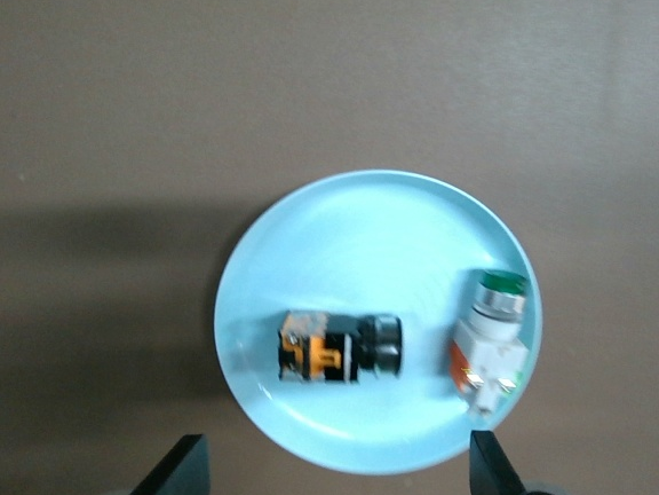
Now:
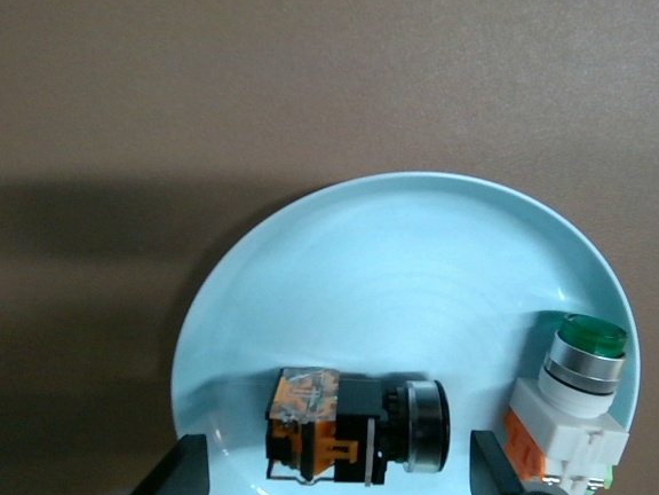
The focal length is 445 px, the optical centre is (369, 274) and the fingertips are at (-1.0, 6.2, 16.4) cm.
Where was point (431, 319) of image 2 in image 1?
[394, 274]
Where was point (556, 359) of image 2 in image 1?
[478, 298]
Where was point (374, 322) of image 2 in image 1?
[353, 277]
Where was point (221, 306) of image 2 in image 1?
[246, 267]
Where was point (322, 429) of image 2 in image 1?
[315, 342]
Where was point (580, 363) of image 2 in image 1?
[492, 300]
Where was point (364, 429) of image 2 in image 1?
[343, 342]
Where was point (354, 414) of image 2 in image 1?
[337, 333]
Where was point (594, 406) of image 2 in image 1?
[504, 330]
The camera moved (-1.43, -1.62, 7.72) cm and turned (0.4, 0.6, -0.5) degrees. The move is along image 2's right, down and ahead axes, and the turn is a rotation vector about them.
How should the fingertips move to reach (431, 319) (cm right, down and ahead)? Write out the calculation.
Same point in image 1: (394, 274)
Lens distortion: small
With the camera's turn undone = (394, 274) rotated by (-0.4, -0.6, 0.5) degrees = (389, 277)
Disparity in x = 389 − 431 = -42 px
Pixels from centre = 389 − 369 = 20 px
Depth = (focal length × move right − pixels from centre × move ahead) ÷ disparity = (445 × (-1.43) − 20 × 7.72) ÷ (-42) = (-636.35 − 154.4) ÷ (-42) = -790.75 ÷ (-42) = 18.8 cm
Right of the camera = (x − centre x) × depth ÷ focal length = (431 − 369) × 18.8 ÷ 445 = 2.6 cm
Down from the camera = (y − centre y) × depth ÷ focal length = (319 − 274) × 18.8 ÷ 445 = 1.9 cm
Offset = (right, down, depth) − fingertips = (2.6, 1.9, 18.8) − (-1.0, 6.2, 16.4) = (3.6, -4.3, 2.4) cm
If I closed now, would that point be between the fingertips? no
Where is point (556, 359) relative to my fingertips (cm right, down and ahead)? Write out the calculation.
Same point in image 1: (478, 298)
Lens distortion: small
With the camera's turn undone = (478, 298) rotated by (-0.4, -0.6, 0.5) degrees = (473, 302)
Disparity in x = 473 − 556 = -83 px
Pixels from centre = 473 − 369 = 104 px
Depth = (focal length × move right − pixels from centre × move ahead) ÷ disparity = (445 × (-1.43) − 104 × 7.72) ÷ (-83) = (-636.35 − 802.88) ÷ (-83) = -1439.23 ÷ (-83) = 17.3 cm
Right of the camera = (x − centre x) × depth ÷ focal length = (556 − 369) × 17.3 ÷ 445 = 7.3 cm
Down from the camera = (y − centre y) × depth ÷ focal length = (359 − 274) × 17.3 ÷ 445 = 3.3 cm
Offset = (right, down, depth) − fingertips = (7.3, 3.3, 17.3) − (-1.0, 6.2, 16.4) = (8.3, -2.9, 0.9) cm
If I closed now, would that point be between the fingertips? no
